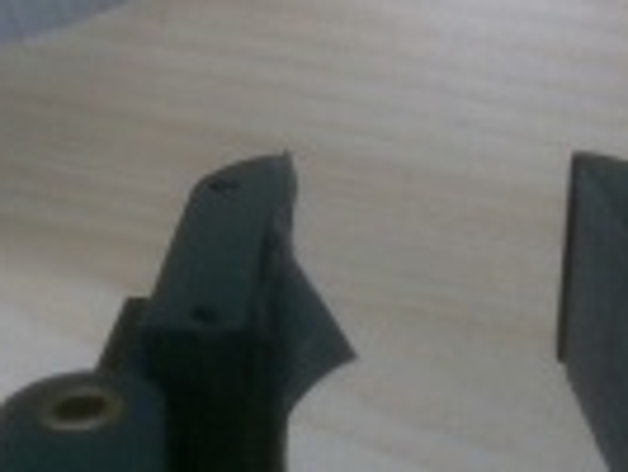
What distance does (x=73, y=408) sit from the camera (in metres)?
0.072

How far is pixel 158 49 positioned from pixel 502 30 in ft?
0.247

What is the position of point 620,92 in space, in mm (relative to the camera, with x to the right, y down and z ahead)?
(62, -29, 204)

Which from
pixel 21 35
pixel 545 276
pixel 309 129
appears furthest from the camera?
pixel 21 35

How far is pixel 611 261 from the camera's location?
90 millimetres

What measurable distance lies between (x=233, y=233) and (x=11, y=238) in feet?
0.388

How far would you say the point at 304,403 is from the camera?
0.171m

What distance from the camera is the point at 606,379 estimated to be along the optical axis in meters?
0.091

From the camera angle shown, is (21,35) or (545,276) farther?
(21,35)

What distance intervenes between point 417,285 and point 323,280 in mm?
17

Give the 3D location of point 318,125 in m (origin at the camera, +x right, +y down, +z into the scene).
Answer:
(0.001, -0.023, 0.207)

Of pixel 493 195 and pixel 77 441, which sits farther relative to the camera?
pixel 493 195

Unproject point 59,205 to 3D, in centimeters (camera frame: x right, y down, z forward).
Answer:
(-4.9, -0.6, 20.1)

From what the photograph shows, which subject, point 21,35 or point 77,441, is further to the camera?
point 21,35

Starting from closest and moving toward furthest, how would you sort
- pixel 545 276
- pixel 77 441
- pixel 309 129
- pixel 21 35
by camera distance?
pixel 77 441
pixel 545 276
pixel 309 129
pixel 21 35

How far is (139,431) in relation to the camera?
68 millimetres

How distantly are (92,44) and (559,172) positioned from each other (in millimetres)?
106

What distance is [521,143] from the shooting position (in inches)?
7.84

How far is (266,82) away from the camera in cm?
21.6

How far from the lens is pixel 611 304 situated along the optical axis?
90 mm

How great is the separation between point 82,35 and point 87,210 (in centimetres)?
5.0

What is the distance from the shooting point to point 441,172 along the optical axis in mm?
197
